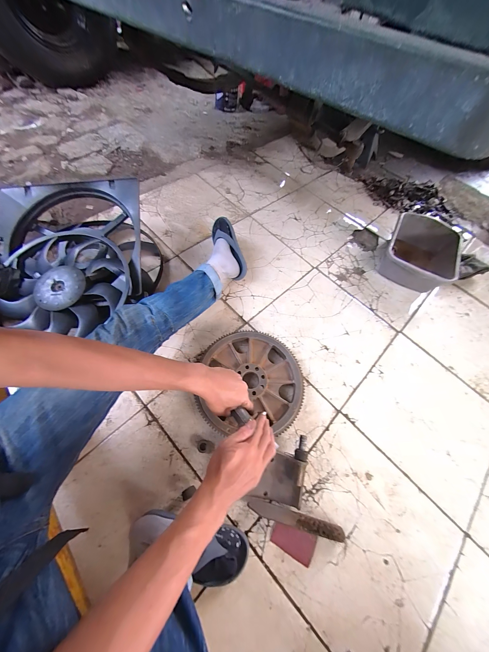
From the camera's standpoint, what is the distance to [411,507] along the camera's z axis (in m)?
0.571

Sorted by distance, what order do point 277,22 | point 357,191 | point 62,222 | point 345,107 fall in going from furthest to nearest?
1. point 357,191
2. point 62,222
3. point 345,107
4. point 277,22

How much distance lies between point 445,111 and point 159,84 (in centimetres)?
163.7

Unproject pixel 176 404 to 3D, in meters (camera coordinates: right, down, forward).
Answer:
(-0.198, 0.230, 0.631)

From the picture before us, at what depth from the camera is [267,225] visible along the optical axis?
1.016 meters

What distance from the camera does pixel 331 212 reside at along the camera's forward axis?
108.1cm

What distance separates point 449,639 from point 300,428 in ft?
1.638

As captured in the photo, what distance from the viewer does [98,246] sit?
787 mm

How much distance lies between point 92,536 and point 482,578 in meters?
0.918

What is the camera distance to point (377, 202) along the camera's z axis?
111.8 centimetres

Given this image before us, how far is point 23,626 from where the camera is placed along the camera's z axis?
0.237 meters

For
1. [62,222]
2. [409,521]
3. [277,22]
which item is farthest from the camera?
[62,222]

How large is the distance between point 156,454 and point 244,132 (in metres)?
1.646

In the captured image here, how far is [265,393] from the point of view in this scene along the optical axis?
2.075 ft

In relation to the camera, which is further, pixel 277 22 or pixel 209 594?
pixel 209 594

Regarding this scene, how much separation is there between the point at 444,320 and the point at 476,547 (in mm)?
678

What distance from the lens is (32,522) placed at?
0.978ft

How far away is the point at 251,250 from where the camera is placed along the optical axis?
3.053 feet

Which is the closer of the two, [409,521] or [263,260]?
[409,521]

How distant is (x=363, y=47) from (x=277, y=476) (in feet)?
2.937

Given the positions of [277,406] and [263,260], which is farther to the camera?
[263,260]

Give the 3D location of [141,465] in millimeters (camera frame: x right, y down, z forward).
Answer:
(-267, 362, 558)

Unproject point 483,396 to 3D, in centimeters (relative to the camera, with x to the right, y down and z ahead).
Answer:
(79.4, 23.6, 72.0)
